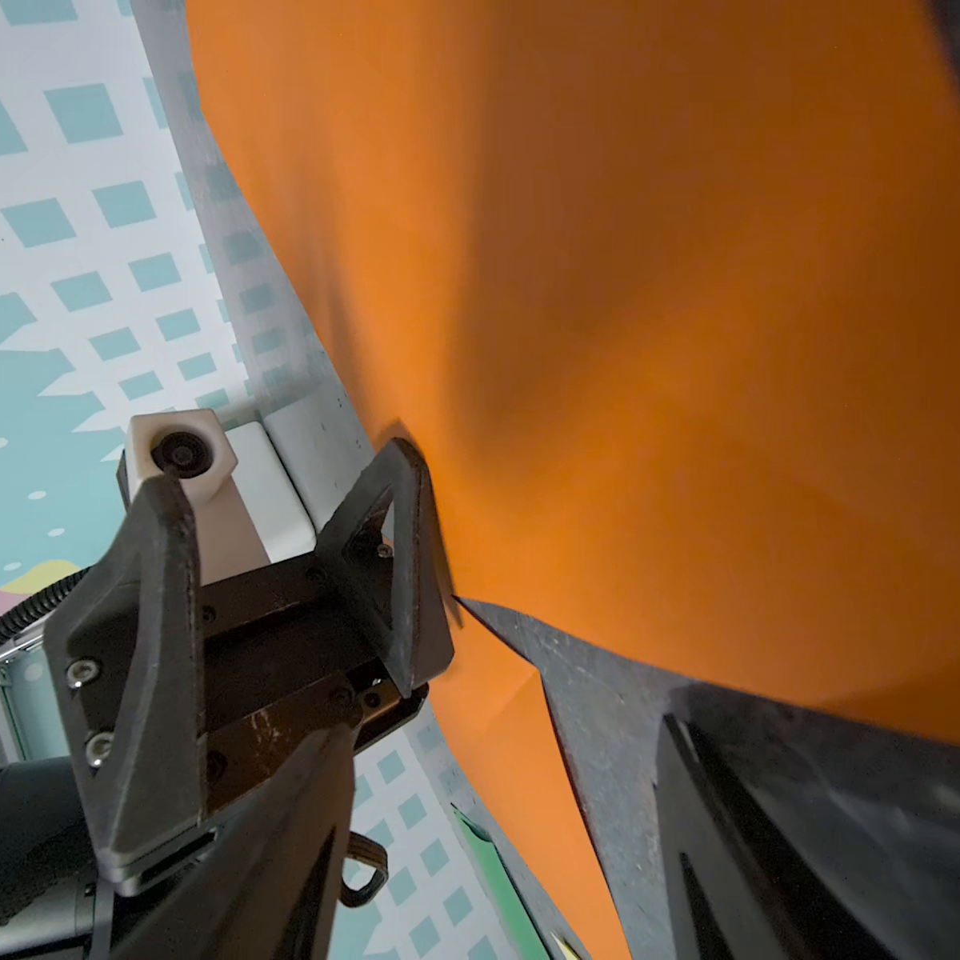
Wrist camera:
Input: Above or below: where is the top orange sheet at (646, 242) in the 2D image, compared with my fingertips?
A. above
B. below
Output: A.
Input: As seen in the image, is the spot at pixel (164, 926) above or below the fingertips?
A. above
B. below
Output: B.
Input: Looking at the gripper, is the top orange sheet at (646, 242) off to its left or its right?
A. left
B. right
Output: B.
